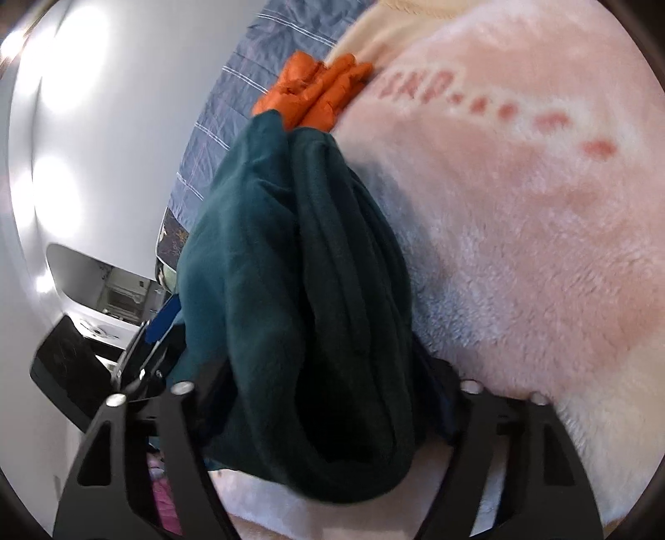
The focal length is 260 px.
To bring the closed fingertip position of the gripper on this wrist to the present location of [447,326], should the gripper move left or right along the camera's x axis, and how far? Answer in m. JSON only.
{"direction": "right", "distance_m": 0.049}

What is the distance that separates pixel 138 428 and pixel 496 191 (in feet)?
0.534

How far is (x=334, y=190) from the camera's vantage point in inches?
4.29

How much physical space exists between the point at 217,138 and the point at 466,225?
1212 millimetres

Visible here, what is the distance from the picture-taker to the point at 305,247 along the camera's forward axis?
95mm

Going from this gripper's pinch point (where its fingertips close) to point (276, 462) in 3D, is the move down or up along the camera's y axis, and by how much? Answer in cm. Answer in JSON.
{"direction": "down", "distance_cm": 2.4}

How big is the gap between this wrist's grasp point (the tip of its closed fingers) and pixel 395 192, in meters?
0.093

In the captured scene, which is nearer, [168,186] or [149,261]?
[168,186]

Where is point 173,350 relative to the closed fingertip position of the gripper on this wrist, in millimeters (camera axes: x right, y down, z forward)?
(-108, 17, 16)

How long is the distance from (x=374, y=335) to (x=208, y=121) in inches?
50.11

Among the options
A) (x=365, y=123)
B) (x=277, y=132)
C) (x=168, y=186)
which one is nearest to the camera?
(x=277, y=132)

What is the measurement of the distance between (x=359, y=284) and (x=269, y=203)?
0.169 ft

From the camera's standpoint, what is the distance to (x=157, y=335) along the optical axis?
0.195 m

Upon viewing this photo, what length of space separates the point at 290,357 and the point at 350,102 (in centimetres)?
30.9

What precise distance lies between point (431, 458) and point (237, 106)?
121.8cm

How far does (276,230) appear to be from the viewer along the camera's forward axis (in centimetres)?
9.9

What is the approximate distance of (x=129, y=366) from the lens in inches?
6.71

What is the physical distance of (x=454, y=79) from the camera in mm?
109

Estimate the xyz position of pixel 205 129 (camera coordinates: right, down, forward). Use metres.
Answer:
(-0.592, -0.679, 0.970)

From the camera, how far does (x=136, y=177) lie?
1.157 metres

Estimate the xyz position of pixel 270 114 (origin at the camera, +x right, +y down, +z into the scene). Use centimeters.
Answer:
(-4.2, -11.3, 15.4)

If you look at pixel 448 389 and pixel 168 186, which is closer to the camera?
pixel 448 389

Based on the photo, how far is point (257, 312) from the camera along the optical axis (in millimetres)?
85

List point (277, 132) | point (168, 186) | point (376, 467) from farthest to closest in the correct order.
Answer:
point (168, 186) > point (277, 132) > point (376, 467)

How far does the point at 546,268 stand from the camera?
0.064m

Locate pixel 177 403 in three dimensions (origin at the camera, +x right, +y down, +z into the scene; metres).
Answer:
(-0.048, 0.041, 0.062)
